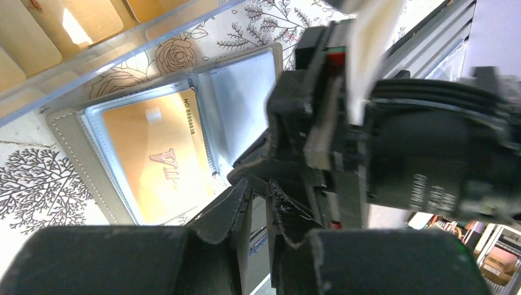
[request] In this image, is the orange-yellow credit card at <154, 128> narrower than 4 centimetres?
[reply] No
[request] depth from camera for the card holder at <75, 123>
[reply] 14.4 centimetres or so.
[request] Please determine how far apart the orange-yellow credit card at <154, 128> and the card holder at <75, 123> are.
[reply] Best guess: 4.1 centimetres.
